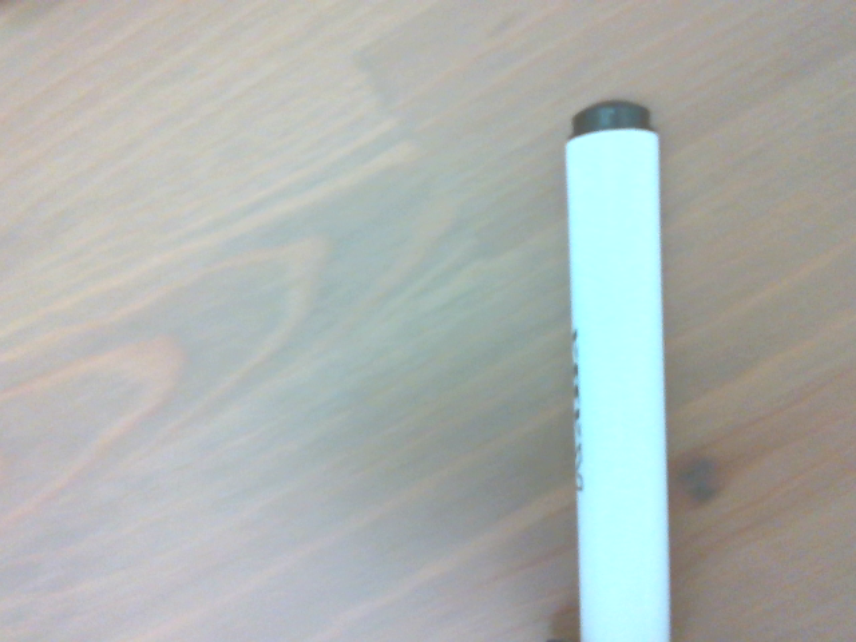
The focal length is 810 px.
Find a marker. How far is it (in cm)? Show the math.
Position in the image: (613, 146)
Opposite edges: (574, 372), (662, 370)
Apparent span = sqrt((662 - 574)^2 + (372 - 370)^2) = 88 px
Physical span: about 1.4 cm
Distance from the camera = focal length * physical span / apparent span = 810 * 1.4 / 88 = 12.9 cm
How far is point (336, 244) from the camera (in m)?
0.151
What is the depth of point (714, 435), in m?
0.142
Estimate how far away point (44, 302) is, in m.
0.158
